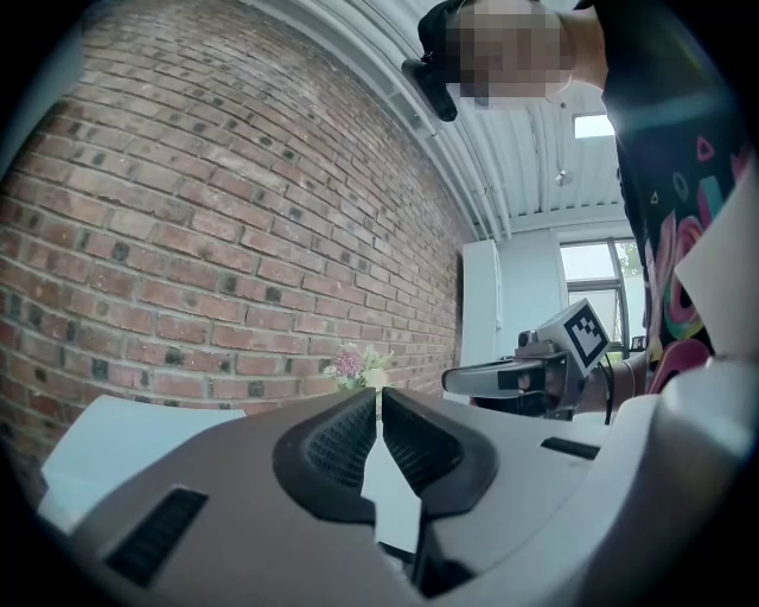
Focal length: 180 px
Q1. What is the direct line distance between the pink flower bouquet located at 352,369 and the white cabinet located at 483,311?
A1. about 127.3 centimetres

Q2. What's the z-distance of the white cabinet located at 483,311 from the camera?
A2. about 127.9 centimetres

